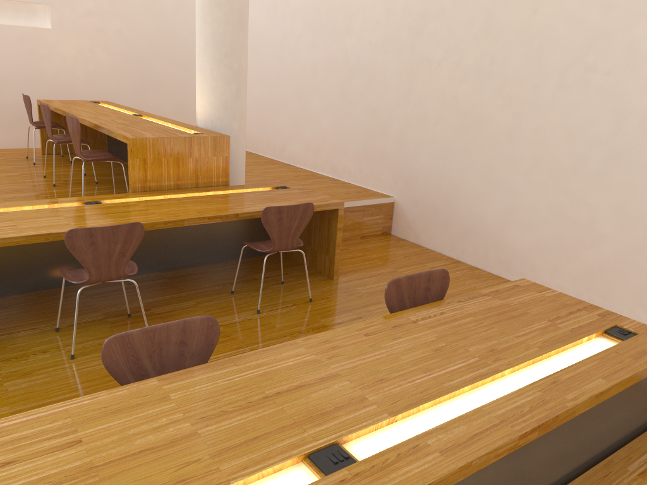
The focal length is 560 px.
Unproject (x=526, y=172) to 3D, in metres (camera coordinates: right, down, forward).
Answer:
(1.53, -0.53, 4.24)

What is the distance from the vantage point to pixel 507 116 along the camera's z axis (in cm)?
431

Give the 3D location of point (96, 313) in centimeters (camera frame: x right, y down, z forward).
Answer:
(-138, 43, 342)

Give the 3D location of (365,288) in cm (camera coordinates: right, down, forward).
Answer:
(31, 34, 410)

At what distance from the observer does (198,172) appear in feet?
13.7

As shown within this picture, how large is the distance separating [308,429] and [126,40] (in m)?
6.79

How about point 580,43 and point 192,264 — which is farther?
point 192,264

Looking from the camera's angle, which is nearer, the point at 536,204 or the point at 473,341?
the point at 473,341

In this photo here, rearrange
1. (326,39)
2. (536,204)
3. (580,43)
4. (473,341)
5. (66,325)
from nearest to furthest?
(473,341) → (66,325) → (580,43) → (536,204) → (326,39)

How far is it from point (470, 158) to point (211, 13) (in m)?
2.38

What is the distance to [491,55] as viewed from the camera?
172 inches

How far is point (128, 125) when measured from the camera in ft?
14.5

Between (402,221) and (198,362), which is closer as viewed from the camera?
(198,362)

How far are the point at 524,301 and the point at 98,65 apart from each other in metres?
6.29

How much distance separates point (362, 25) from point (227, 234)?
8.54ft

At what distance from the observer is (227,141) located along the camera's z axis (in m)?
4.24

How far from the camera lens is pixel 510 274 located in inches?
176

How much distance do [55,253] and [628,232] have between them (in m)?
3.76

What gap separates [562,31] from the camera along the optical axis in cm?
387

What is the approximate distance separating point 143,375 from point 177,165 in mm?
2523

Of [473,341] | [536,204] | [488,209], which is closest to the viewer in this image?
[473,341]

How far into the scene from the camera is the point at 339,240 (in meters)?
4.14

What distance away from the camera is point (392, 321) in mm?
2156
